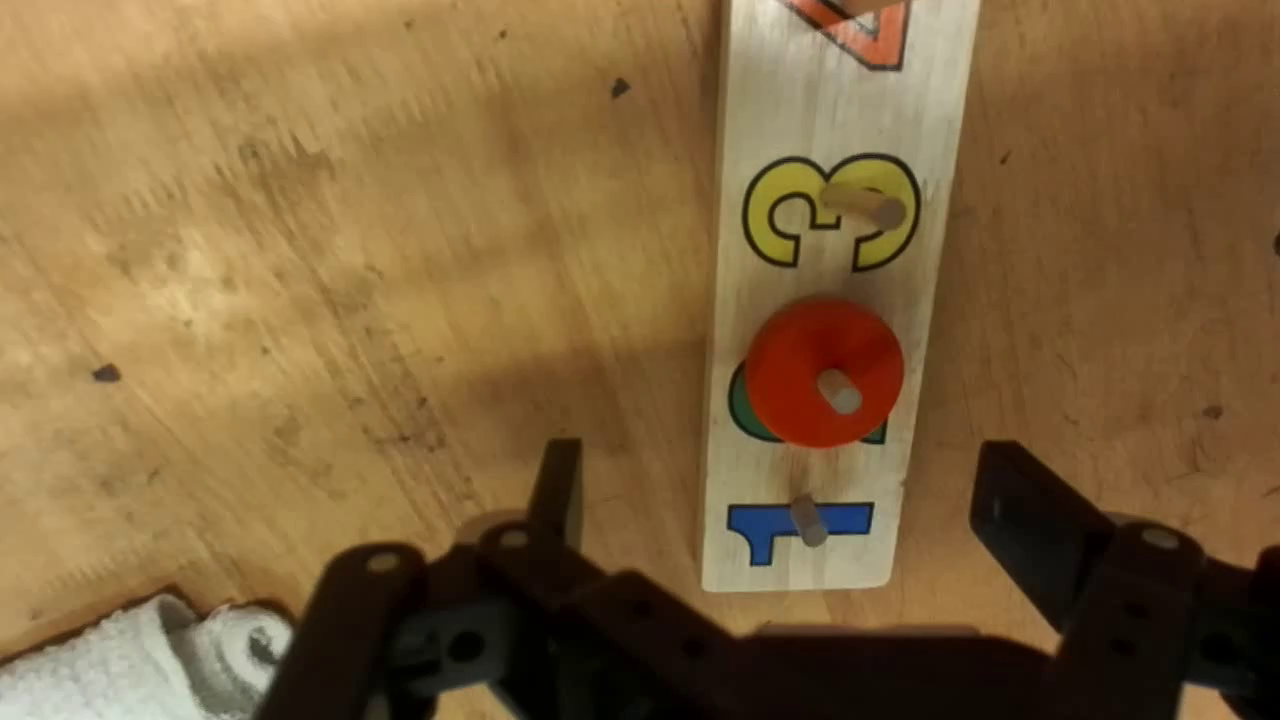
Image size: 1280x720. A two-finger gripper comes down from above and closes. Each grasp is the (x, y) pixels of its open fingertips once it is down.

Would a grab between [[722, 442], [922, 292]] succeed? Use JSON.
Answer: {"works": true}

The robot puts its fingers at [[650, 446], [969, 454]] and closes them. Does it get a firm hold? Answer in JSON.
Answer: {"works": false, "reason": "slips"}

